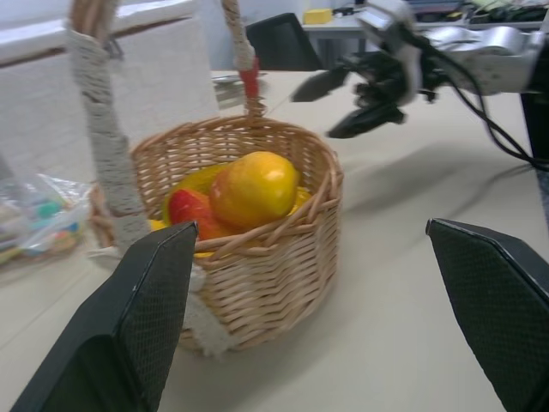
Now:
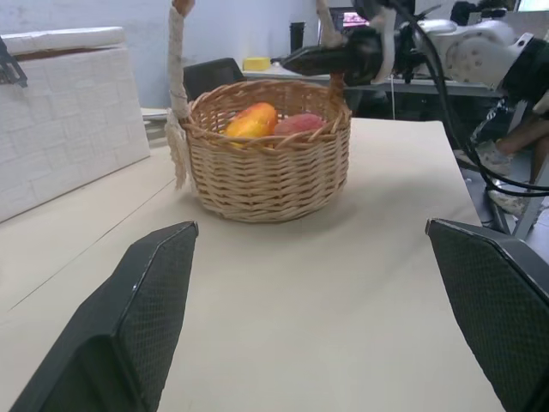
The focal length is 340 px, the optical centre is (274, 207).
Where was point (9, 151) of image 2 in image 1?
[112, 116]
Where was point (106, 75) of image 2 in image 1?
[183, 45]
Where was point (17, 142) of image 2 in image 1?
[117, 107]
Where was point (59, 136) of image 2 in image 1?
[148, 102]
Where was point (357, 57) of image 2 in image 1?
moved
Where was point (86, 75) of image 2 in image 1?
[166, 46]
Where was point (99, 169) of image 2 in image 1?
hidden
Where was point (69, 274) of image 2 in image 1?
hidden
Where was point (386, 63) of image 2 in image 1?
moved
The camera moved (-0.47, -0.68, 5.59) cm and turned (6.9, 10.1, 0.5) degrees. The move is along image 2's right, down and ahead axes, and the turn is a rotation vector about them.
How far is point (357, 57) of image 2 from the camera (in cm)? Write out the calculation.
In image 1: it moved, so can't triangulate
Estimated depth ≈ 34.1 cm
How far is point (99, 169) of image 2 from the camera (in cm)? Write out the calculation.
In image 1: hidden, so can't triangulate
Estimated depth ≈ 50.8 cm
